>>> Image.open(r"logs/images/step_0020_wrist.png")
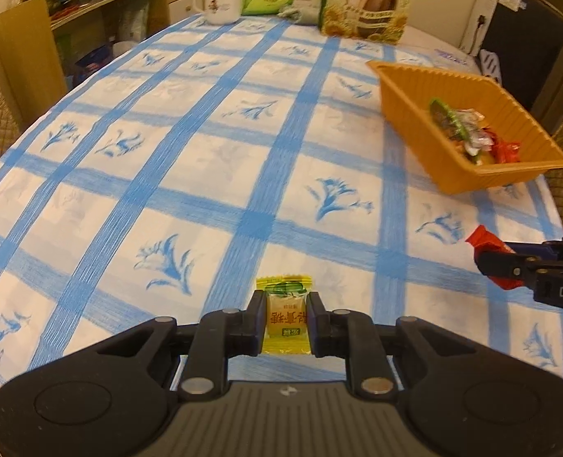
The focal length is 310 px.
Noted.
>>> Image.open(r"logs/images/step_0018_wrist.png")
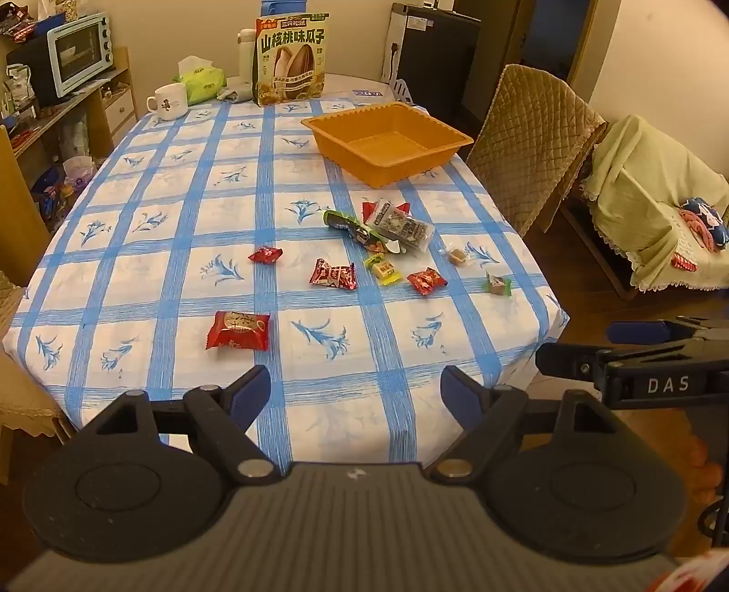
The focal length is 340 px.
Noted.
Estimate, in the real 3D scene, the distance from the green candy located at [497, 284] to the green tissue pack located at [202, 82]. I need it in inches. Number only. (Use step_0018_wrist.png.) 35.8
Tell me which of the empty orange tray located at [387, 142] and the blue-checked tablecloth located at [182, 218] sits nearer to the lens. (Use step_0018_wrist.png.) blue-checked tablecloth
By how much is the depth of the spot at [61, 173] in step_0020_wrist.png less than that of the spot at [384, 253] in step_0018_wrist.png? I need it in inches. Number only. 7.0
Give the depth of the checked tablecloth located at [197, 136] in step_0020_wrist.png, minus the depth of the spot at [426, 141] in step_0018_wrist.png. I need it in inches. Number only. -14.1
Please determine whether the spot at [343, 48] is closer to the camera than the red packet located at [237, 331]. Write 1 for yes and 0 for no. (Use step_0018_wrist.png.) 0
